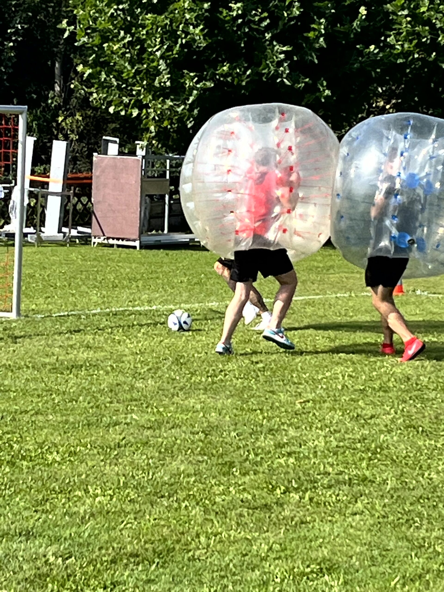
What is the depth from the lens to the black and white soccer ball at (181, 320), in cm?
1198.4
